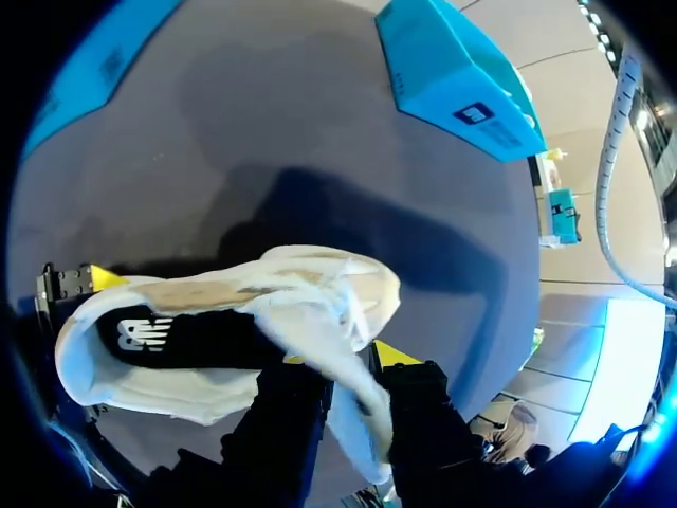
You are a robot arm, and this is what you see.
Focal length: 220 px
Q1. How far into the scene is point [280, 211], counting from the camera? (in cm)
A1. 19.9

Q2. Point [518, 324] farther than point [507, 125] by? (in cm)
A2. 23.2

Q3. Is point [404, 211] at less than 60 cm from the camera? Return a boolean.
A3. true

Q4. the depth at point [172, 276]? (in cm)
A4. 15.0

Q5. Which is nearer to us in this shot, point [468, 110] or point [288, 210]?
A5. point [288, 210]

